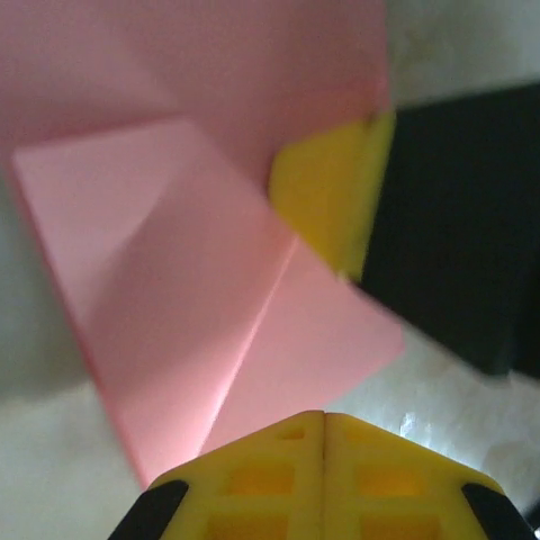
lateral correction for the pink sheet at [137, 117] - Left
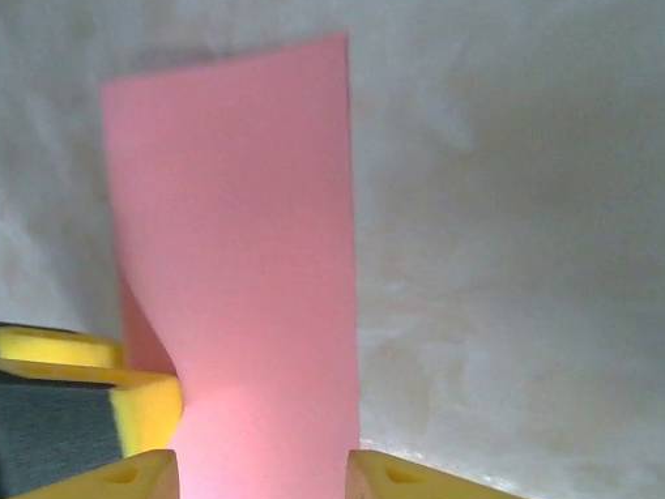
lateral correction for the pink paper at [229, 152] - Left
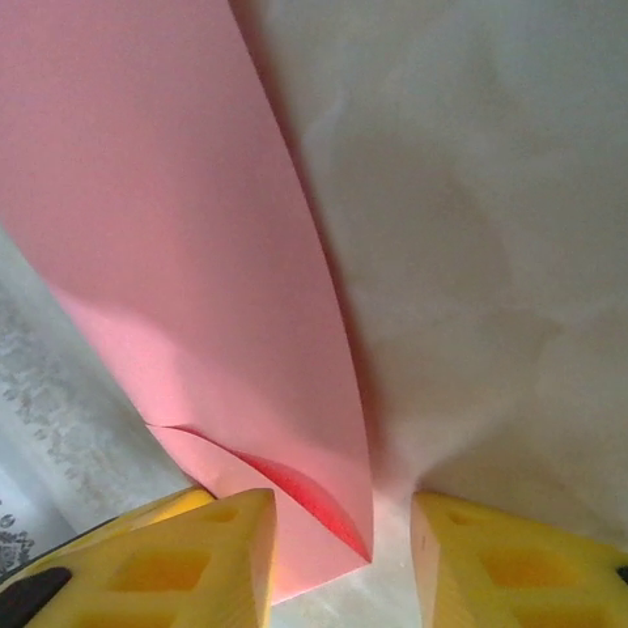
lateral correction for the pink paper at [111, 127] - Left
